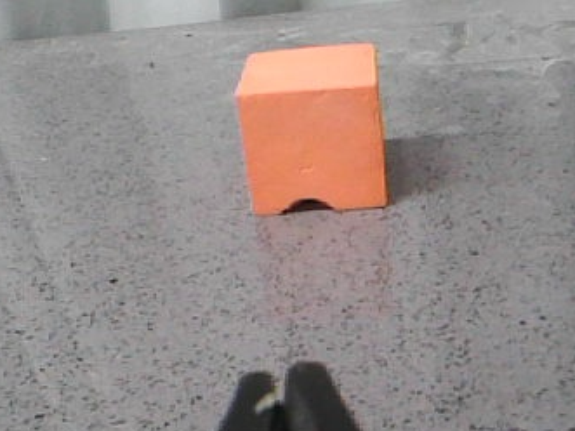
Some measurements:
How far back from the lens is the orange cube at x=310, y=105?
14.0 inches
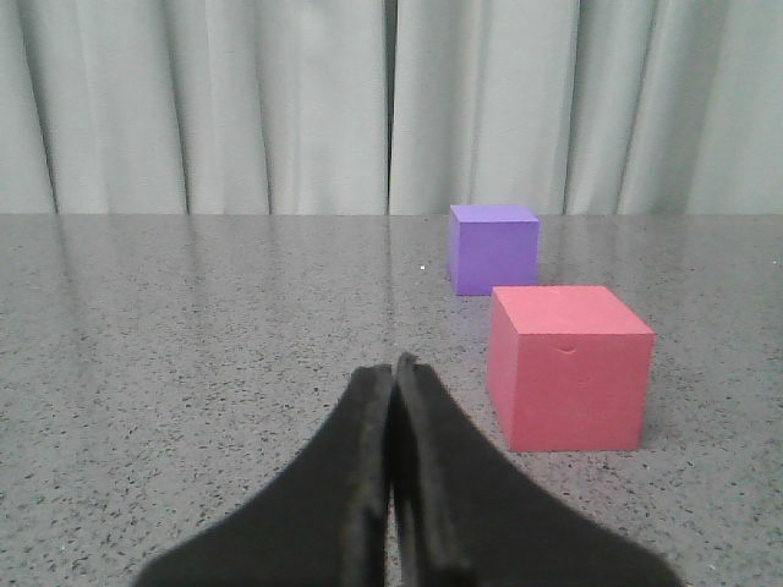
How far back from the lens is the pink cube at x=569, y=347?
10.6 inches
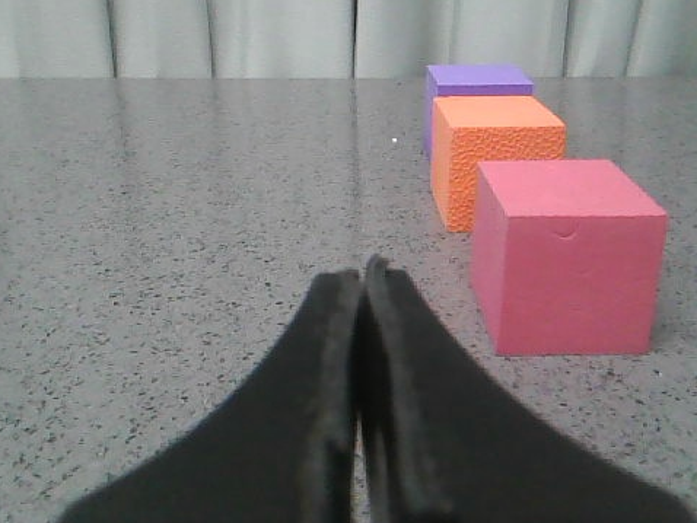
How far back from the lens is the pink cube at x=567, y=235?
10.7 inches
